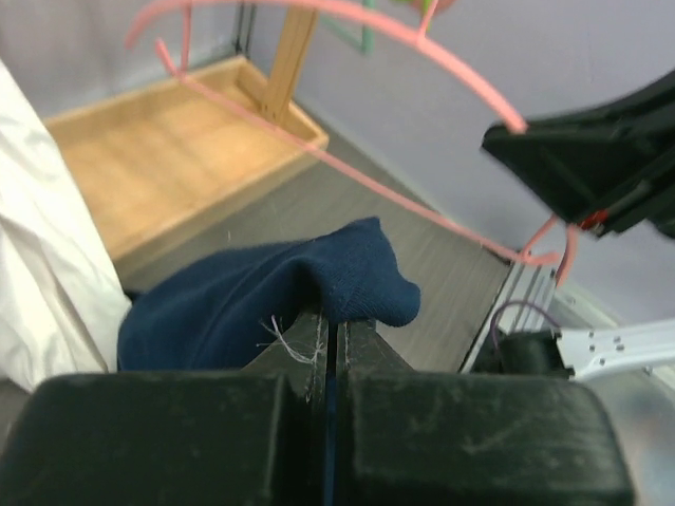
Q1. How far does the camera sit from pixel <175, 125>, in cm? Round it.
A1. 69 cm

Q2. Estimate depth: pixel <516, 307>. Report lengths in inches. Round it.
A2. 28 in

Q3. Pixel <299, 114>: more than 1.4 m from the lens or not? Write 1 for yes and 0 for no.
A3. 0

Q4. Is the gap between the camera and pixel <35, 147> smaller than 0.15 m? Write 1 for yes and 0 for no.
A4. 0

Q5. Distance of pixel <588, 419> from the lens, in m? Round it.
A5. 0.03 m

